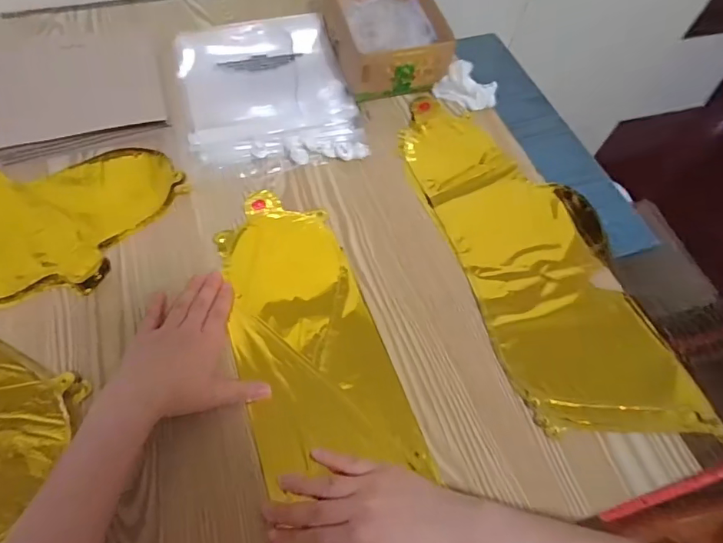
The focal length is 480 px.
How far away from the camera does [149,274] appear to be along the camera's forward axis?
46.7 cm

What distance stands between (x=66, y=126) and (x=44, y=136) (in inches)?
1.07

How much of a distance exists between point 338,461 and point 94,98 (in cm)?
50.2

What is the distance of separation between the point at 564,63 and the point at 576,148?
0.957m

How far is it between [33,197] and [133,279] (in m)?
0.157

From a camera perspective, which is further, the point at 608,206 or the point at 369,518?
the point at 608,206

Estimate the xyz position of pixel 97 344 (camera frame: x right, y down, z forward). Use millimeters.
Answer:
(-244, 67, 425)

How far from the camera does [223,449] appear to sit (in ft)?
1.298

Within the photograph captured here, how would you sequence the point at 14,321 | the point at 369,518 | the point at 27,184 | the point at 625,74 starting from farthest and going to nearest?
the point at 625,74 > the point at 27,184 > the point at 14,321 > the point at 369,518

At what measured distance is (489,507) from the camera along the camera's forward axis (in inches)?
14.04

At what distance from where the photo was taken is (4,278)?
44.1 cm

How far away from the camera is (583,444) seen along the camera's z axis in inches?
17.14

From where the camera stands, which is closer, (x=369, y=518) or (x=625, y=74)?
(x=369, y=518)

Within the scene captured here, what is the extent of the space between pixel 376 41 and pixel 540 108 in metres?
0.245

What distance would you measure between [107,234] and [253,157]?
0.604 feet

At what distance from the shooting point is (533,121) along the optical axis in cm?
68.7

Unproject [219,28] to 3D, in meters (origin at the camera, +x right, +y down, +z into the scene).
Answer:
(-0.196, -0.333, 0.643)

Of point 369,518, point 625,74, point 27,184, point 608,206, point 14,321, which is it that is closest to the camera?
point 369,518

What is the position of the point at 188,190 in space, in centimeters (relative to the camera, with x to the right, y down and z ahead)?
(-19.3, -9.0, 51.9)

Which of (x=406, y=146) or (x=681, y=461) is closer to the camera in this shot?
(x=681, y=461)

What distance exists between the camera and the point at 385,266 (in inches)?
19.81

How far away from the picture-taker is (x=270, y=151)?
56.0 cm

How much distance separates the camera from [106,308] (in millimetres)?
444
